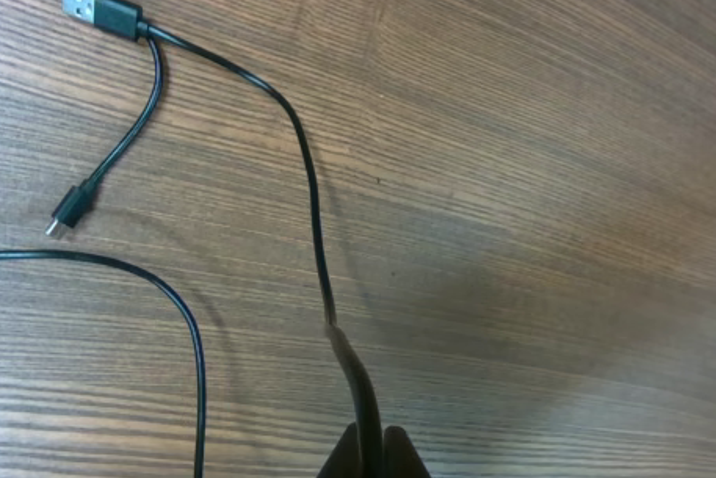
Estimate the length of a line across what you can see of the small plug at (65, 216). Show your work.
Actual size: about 2.7 cm
Opposite edges: (50, 236), (90, 185)
Size in the image = sqrt((90 - 50)^2 + (236 - 185)^2) = 65 px
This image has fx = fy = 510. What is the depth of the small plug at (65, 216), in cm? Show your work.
Depth = focal length * actual size / size in the image = 510 * 2.7 / 65 = 21.2 cm
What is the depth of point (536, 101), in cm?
29.6
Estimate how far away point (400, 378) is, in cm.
29.5
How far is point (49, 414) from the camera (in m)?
0.23
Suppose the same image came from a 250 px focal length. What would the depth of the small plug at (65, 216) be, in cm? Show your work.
Depth = focal length * actual size / size in the image = 250 * 2.7 / 65 = 10.4 cm
